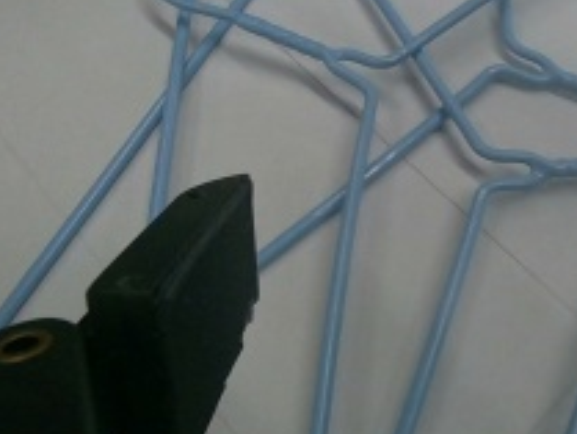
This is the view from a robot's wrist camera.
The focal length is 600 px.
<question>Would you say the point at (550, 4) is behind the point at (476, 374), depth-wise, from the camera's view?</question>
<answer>yes</answer>
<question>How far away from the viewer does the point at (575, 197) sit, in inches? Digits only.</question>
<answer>7.1</answer>
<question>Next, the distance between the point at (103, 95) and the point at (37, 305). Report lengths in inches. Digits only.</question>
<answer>2.9</answer>
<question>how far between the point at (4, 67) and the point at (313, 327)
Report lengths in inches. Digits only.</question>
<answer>5.8</answer>
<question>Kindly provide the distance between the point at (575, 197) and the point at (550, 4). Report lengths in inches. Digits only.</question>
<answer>3.2</answer>
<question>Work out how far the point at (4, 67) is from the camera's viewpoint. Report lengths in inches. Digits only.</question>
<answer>9.1</answer>
